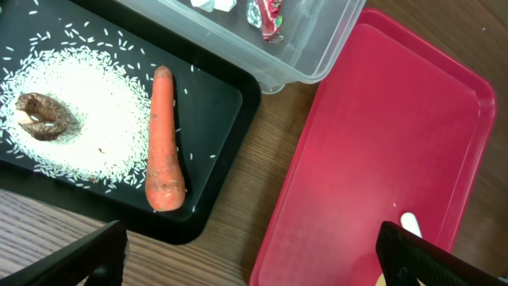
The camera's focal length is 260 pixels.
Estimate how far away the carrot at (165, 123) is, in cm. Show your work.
Actual size ≈ 14.5 cm
Opposite edges: (165, 67), (165, 210)
Size in the image = 210 − 67 = 143 px
Depth = focal length × actual size ÷ size in the image = 260 × 14.5 ÷ 143 = 26.4 cm
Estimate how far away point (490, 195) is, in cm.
42.8
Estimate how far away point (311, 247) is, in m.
0.336
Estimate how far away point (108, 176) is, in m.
0.263
